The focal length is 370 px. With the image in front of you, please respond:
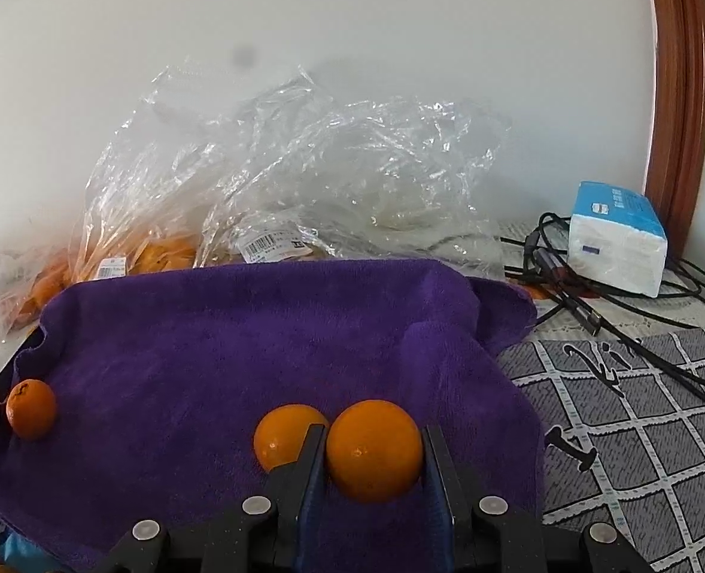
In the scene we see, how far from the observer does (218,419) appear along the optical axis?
177mm

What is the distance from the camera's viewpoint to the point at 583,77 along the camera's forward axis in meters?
0.306

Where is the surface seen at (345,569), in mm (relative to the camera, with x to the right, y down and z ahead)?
(-4, 104, 108)

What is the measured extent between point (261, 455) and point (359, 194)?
0.776 feet

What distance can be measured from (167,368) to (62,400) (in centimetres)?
9.4

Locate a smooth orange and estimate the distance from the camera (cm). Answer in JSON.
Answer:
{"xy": [375, 451], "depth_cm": 9.4}

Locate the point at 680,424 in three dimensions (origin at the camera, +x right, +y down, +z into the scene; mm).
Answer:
(185, 69, 135)

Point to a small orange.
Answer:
[31,409]

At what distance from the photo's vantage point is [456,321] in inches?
7.07

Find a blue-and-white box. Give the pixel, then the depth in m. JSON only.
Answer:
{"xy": [616, 240], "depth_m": 0.238}

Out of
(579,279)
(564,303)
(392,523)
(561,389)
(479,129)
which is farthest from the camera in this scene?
(479,129)

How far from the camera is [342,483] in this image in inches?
3.74

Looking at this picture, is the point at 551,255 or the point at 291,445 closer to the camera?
the point at 291,445

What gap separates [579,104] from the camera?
0.324m

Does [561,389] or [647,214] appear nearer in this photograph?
[561,389]

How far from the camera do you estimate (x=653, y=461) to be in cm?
12.0

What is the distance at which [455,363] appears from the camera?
0.153 m

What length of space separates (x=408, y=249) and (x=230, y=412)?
183 millimetres

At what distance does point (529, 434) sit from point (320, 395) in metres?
0.106

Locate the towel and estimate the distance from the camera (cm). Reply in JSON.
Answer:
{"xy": [224, 354], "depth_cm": 22.1}

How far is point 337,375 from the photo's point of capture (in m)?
0.197
